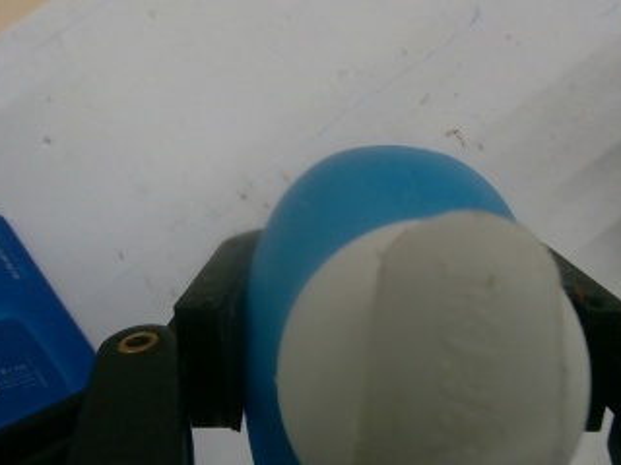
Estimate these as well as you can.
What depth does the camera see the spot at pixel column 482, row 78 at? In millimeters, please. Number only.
294

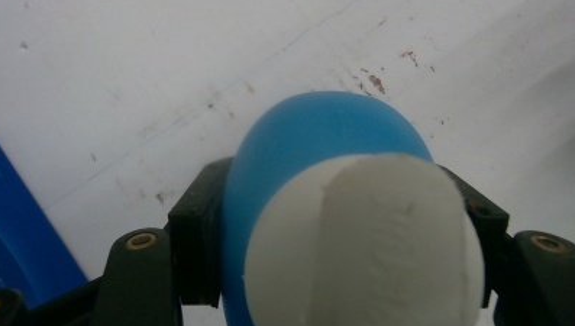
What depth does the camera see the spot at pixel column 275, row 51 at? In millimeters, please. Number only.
236

